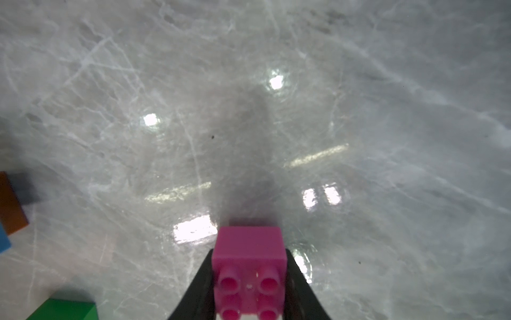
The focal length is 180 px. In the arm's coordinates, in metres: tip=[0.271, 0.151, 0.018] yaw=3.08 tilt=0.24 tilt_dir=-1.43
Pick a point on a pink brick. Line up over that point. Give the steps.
Pink brick: pixel (249, 248)
Where the gripper would land: (251, 258)
Gap right in the picture ≈ 0.000 m
Gap up in the picture ≈ 0.016 m
Picture right, in the arm's axes = (cos(yaw), sin(yaw)) = (cos(3.08), sin(3.08)) = (-0.998, 0.062)
Picture up, in the arm's axes = (-sin(yaw), cos(yaw)) = (-0.062, -0.998)
Move = gap right × picture right + gap up × picture up = 0.000 × (-0.998, 0.062) + 0.016 × (-0.062, -0.998) = (-0.001, -0.016) m
New position = tip + move = (0.271, 0.151) + (-0.001, -0.016) = (0.270, 0.135) m
Distance to move = √((-0.001)² + (-0.016)²) = 0.016 m
Lined up already (within 0.02 m)? 0.016 < 0.02, so yes
